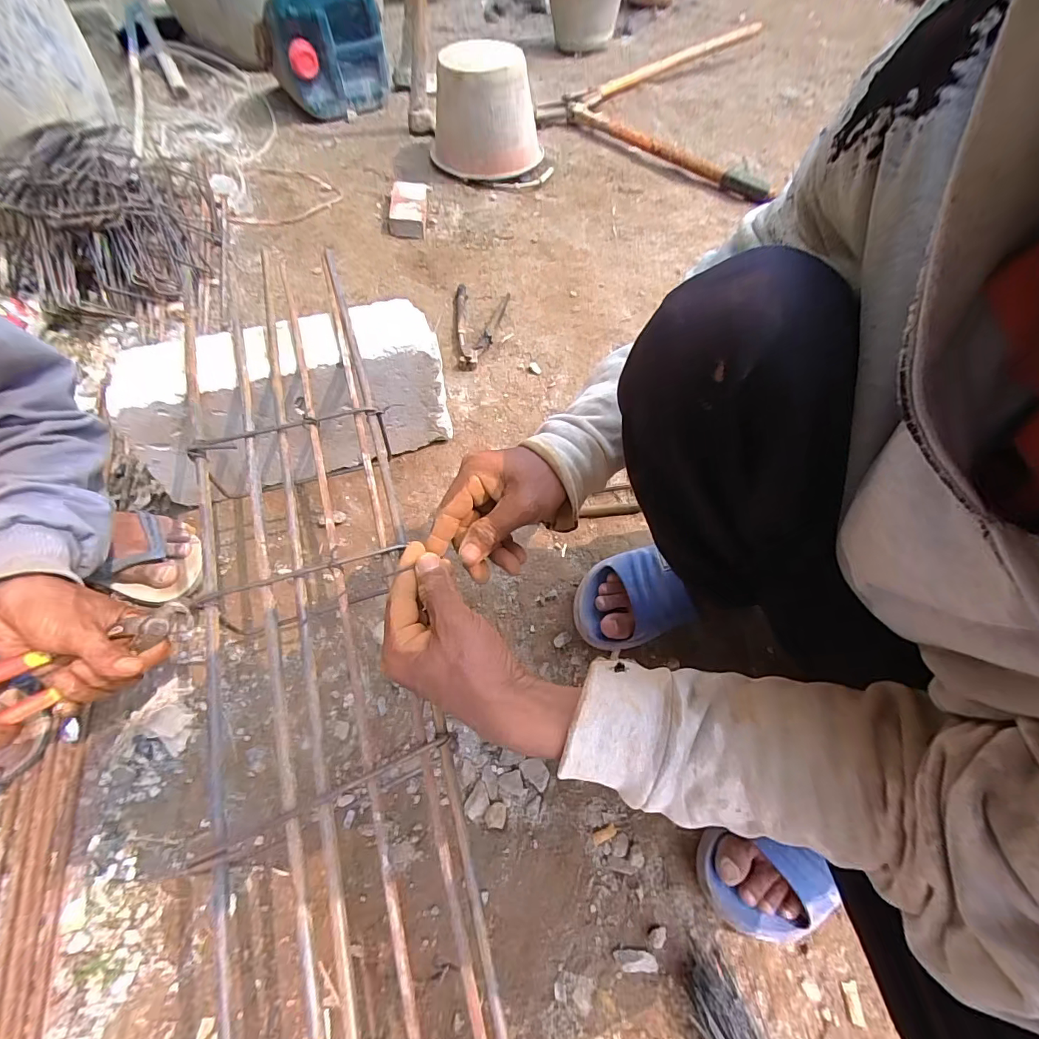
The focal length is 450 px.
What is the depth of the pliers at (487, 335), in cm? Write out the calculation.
Edge pixels: (509, 293), (460, 369)
Actual size parallel to the image plane ≈ 17.4 cm
Apparent size = √((509 − 460)² + (369 − 293)²) = 90 px
Distance = focal length × actual size / apparent size = 450 × 17.4 / 90 = 87.0 cm
